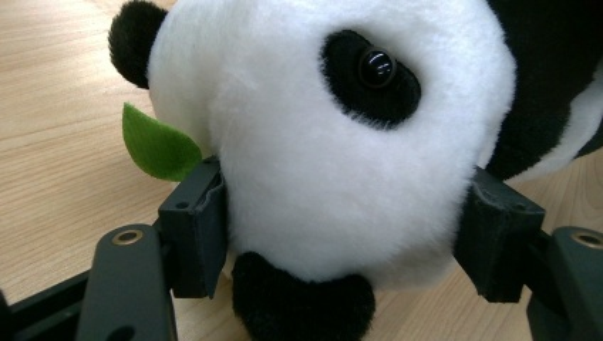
Q1. quick check: point (165, 49) or point (363, 120) closer to cam?
A1. Point (363, 120)

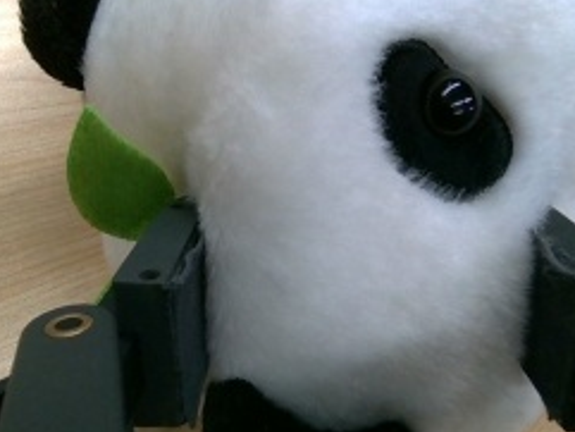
Q2. quick check: point (523, 335) or point (60, 68) closer to cam?
A2. Point (523, 335)

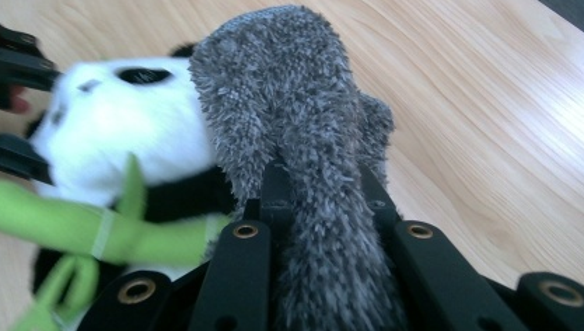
Q3. quick check: point (378, 307) or point (479, 209) closer to cam?
A3. Point (378, 307)

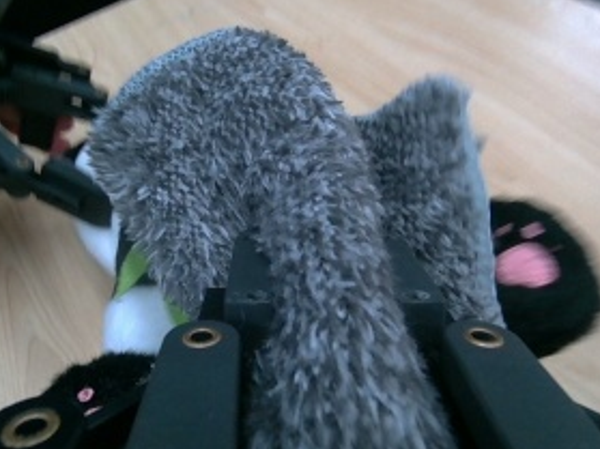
Q4. quick check: point (450, 241) or point (543, 203) closer to cam?
A4. Point (450, 241)

